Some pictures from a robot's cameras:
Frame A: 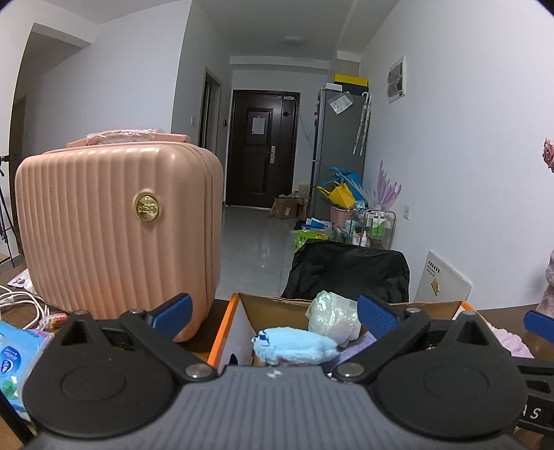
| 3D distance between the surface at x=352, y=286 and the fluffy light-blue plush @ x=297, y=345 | 33 in |
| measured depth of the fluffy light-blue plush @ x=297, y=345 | 9 in |
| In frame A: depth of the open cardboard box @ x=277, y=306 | 12 in |
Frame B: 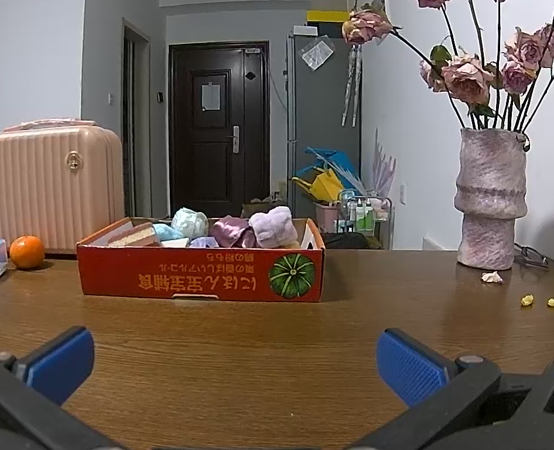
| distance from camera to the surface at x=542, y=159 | 32 in |
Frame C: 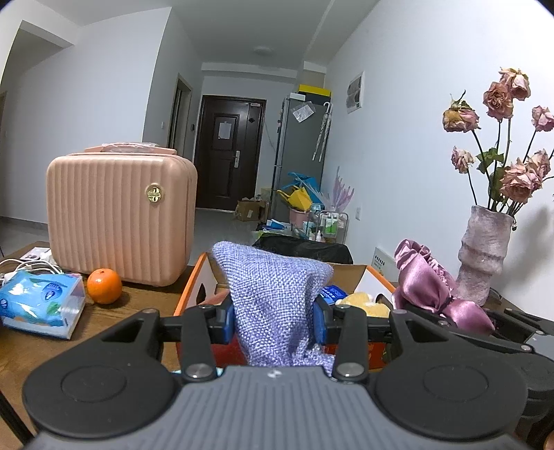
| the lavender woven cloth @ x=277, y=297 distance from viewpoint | 5 in |
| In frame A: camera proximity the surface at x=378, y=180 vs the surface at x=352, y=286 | the surface at x=352, y=286 |
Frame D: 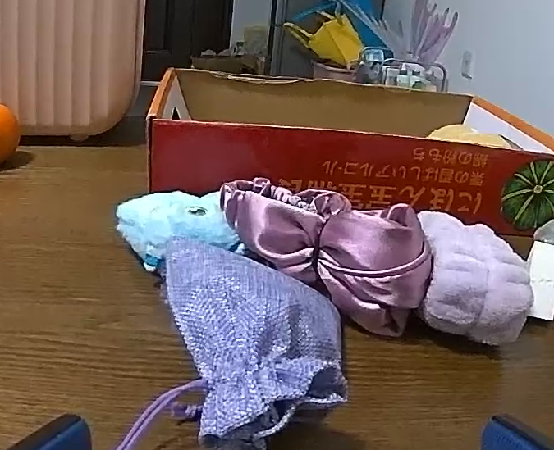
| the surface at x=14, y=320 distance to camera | 11 in |
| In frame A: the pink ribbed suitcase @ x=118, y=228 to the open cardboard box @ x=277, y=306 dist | 8 in |
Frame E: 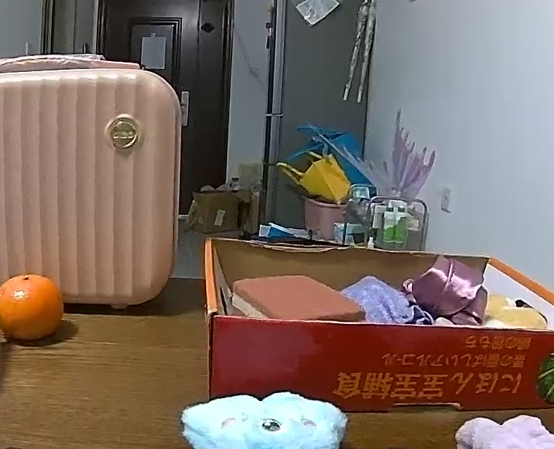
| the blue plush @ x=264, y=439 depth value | 10 in |
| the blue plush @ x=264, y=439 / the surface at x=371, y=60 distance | 117 in |
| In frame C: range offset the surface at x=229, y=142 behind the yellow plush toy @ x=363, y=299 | 157 in |
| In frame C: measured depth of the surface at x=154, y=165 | 14 in |
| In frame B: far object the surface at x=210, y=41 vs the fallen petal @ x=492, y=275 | the surface at x=210, y=41 |
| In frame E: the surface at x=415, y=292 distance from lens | 18 in |
